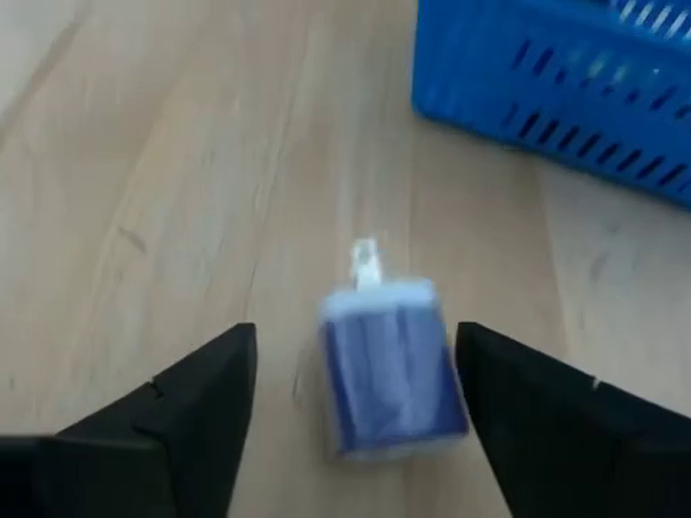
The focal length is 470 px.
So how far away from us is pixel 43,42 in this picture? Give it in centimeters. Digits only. 18.2
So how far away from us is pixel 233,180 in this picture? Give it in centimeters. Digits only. 15.7
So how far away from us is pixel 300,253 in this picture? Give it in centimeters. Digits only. 14.4
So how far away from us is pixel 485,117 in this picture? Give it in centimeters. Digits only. 16.8
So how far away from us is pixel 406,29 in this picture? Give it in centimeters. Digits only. 22.2
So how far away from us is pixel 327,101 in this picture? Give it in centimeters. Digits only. 18.6
